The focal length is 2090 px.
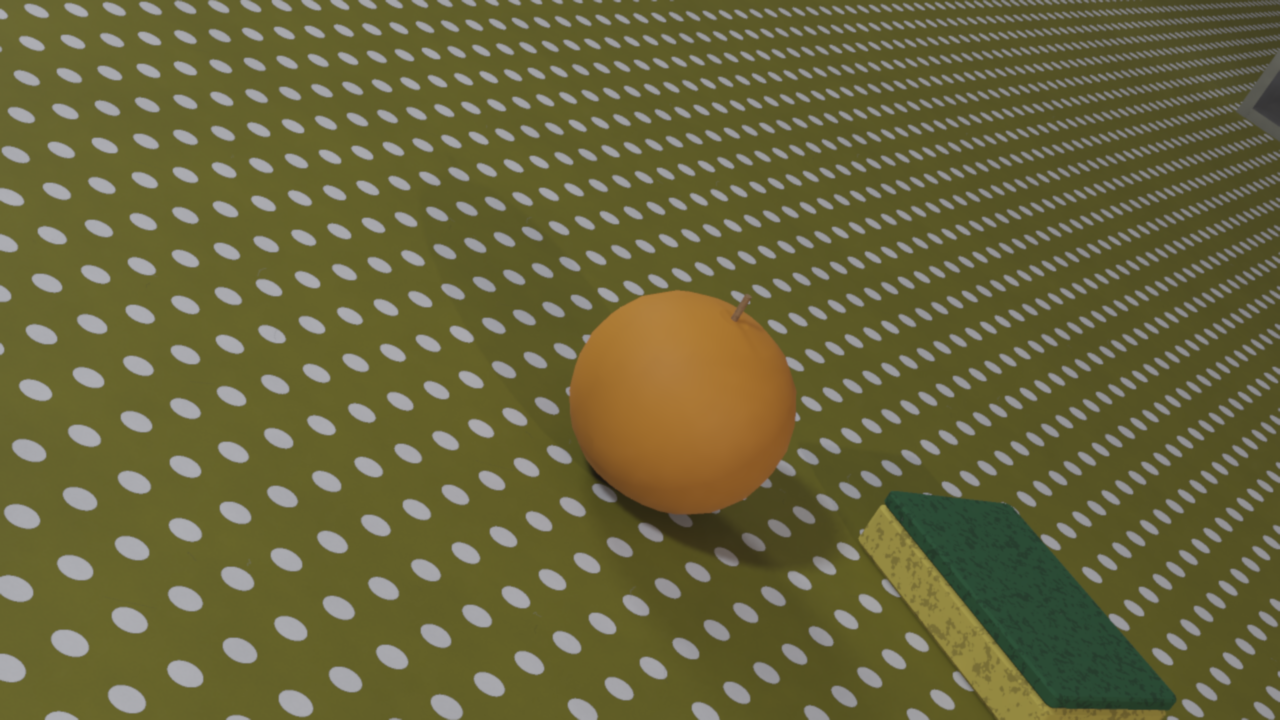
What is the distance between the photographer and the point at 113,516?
0.580 meters

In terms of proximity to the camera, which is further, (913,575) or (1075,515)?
(1075,515)

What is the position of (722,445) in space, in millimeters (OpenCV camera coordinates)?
(27, 28, 694)

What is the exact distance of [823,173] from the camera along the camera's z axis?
1.136 metres

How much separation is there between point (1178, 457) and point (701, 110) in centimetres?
30.8

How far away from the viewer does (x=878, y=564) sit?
780 millimetres

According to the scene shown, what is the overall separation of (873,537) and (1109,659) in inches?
3.80

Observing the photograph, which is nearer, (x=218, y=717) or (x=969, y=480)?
(x=218, y=717)

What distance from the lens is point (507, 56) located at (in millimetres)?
1042

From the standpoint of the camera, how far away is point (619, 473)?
0.707 metres

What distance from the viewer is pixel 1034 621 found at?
29.51 inches

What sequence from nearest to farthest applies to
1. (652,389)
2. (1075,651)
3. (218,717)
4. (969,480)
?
(218,717), (652,389), (1075,651), (969,480)

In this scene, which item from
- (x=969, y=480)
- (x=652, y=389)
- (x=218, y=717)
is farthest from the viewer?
(x=969, y=480)

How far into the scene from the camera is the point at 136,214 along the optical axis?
0.726 m

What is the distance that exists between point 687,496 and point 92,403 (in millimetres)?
200

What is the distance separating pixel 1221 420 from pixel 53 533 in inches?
28.92

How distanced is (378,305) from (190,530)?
0.600 feet

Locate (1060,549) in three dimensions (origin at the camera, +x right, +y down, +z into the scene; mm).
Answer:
(177, 80, 880)

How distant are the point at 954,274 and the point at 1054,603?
0.362m

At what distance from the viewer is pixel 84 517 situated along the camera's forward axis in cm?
57.3

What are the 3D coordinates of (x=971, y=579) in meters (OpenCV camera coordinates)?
(0.119, 0.079, 0.752)

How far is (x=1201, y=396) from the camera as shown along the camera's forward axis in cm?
114.2

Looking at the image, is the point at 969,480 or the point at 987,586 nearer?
the point at 987,586
